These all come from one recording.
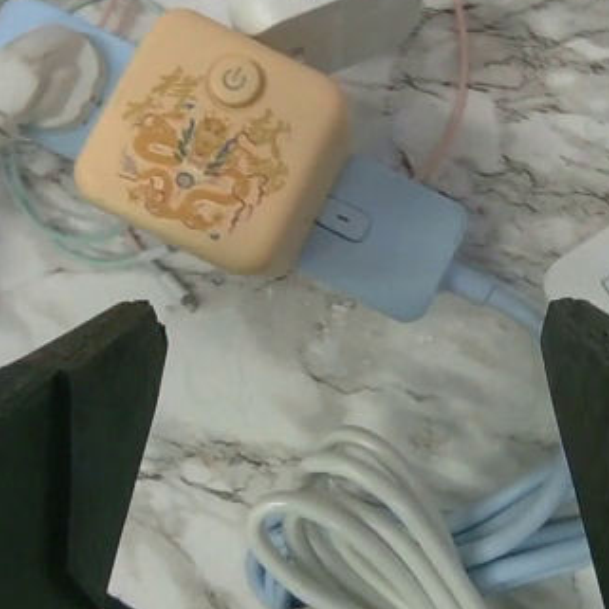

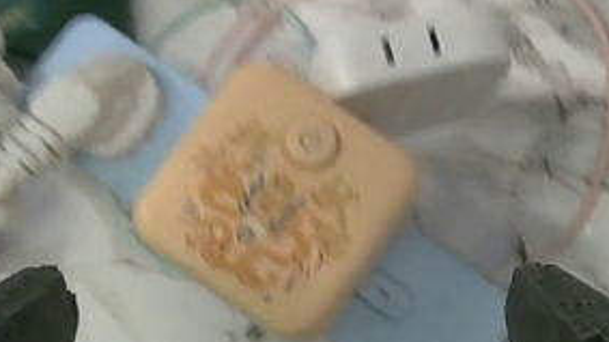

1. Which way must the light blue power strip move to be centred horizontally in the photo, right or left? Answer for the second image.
left
